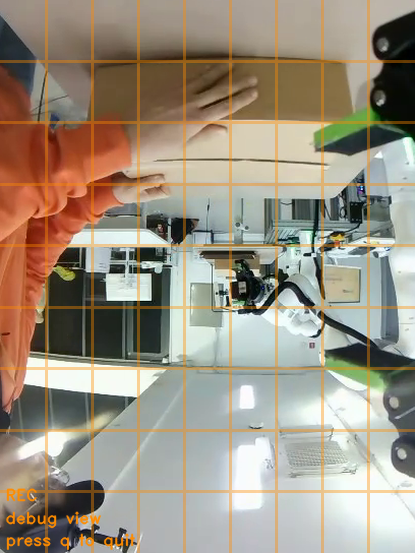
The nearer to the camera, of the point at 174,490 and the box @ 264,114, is the box @ 264,114.
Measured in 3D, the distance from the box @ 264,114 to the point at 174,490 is 2.61 meters.
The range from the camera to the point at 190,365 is 5.53 meters.
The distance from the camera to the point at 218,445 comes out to 3.05 meters.
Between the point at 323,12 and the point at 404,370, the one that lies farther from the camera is the point at 323,12.
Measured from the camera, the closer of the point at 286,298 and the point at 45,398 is the point at 286,298.
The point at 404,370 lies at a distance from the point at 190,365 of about 5.61 meters.
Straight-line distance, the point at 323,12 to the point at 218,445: 3.28 meters.
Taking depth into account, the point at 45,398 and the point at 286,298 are 5.69 meters apart.
